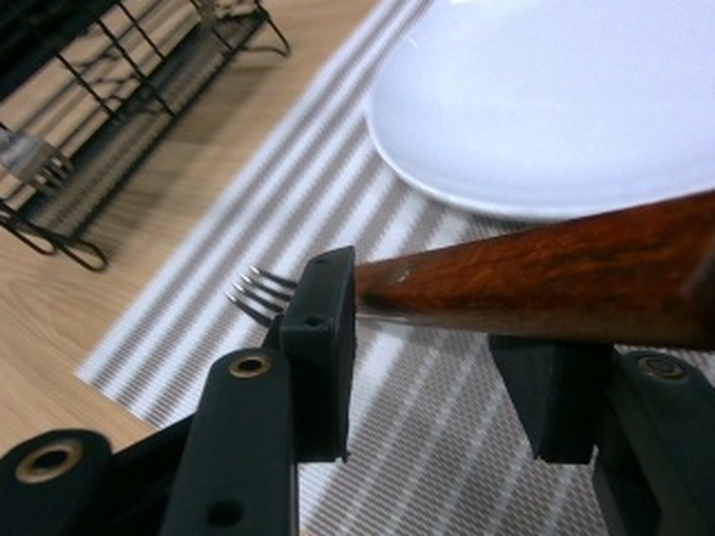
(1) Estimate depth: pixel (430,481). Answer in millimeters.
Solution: 140 millimetres.
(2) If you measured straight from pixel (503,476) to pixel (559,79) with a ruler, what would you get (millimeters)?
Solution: 175 millimetres.
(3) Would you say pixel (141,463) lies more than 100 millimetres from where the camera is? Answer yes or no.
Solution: No.
